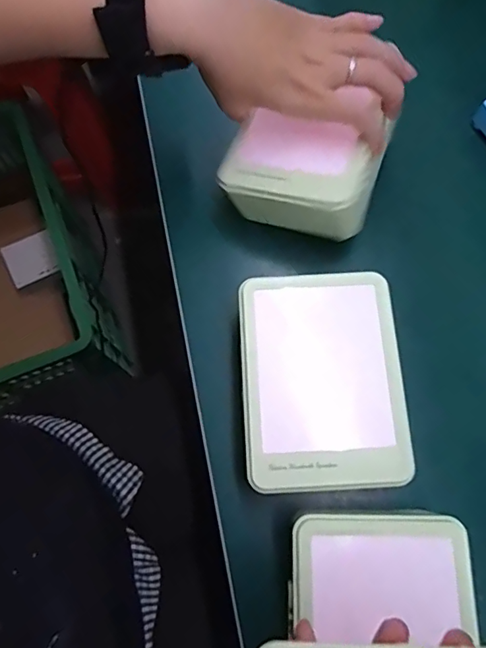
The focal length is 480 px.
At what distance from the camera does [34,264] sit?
0.940 m

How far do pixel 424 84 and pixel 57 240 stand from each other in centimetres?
59.9

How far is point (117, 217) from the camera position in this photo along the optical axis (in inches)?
46.20

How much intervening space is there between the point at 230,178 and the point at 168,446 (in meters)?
0.303

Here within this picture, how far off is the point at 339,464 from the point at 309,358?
0.115 meters

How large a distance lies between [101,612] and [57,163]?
0.958 m

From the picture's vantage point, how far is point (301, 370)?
1.328 feet

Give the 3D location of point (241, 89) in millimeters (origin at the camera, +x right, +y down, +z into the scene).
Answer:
(-1, -154, 307)

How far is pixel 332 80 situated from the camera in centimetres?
30.7

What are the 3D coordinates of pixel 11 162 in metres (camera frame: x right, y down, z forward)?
(-0.460, -0.322, 0.945)

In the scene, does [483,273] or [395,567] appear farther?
[483,273]

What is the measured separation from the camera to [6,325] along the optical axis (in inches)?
37.63

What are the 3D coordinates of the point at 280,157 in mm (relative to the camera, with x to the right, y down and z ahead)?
(27, -124, 350)

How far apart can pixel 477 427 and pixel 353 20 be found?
1.037 feet

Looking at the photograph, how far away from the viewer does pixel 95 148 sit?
40.55 inches

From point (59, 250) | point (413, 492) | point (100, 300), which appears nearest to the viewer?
point (413, 492)

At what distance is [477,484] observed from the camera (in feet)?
1.194

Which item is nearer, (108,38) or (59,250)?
(108,38)

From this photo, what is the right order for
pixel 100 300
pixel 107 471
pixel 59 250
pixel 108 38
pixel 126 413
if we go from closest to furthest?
1. pixel 108 38
2. pixel 107 471
3. pixel 126 413
4. pixel 59 250
5. pixel 100 300

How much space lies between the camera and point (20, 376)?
728 millimetres

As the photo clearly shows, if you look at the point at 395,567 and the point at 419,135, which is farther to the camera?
the point at 419,135

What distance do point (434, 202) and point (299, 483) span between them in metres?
0.271

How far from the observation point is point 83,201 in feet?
3.641
